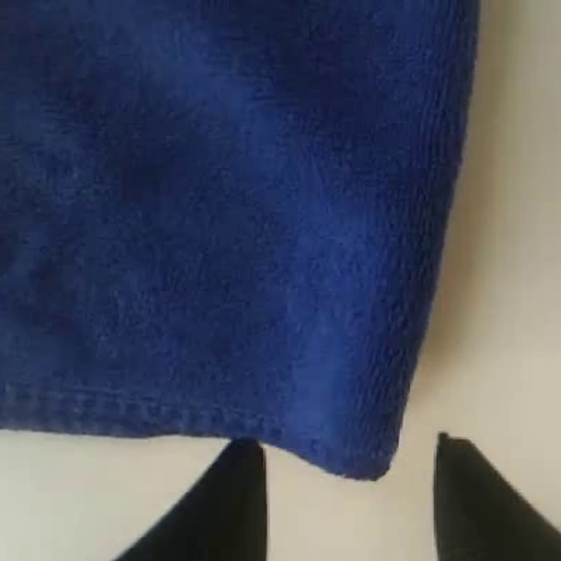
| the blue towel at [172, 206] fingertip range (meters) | 0.067 |
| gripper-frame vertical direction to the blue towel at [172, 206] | up |
